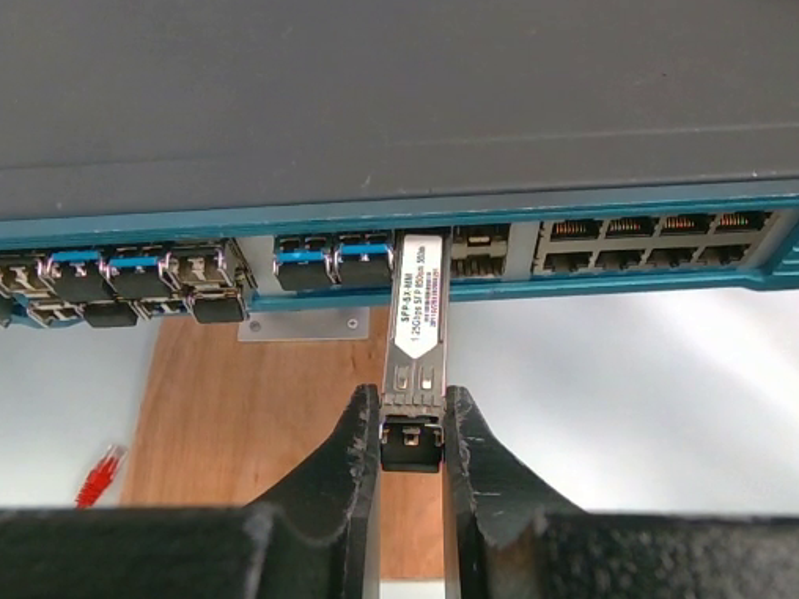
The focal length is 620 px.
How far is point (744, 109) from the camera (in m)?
0.151
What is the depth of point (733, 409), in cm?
45.1
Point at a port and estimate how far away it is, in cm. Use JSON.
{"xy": [695, 222], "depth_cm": 15.6}
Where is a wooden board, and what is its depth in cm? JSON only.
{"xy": [235, 412], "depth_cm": 43.6}
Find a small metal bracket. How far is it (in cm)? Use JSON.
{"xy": [346, 324], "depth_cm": 47.1}
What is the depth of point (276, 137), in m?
0.152
